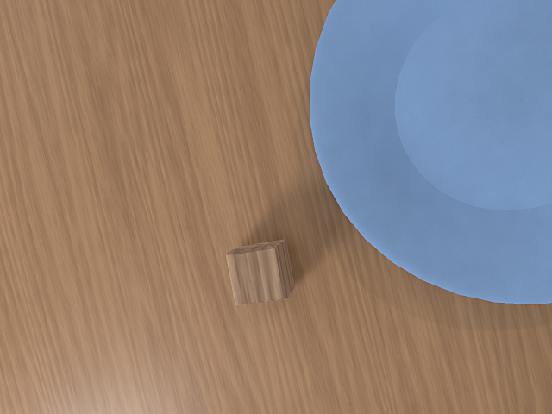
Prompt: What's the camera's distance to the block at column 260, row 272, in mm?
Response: 199mm

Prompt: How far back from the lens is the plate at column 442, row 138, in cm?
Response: 20cm

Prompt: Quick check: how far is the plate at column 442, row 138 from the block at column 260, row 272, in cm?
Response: 10cm

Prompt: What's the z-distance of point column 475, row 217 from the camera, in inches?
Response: 8in

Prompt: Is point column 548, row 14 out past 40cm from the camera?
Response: No

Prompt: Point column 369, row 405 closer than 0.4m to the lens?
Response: Yes

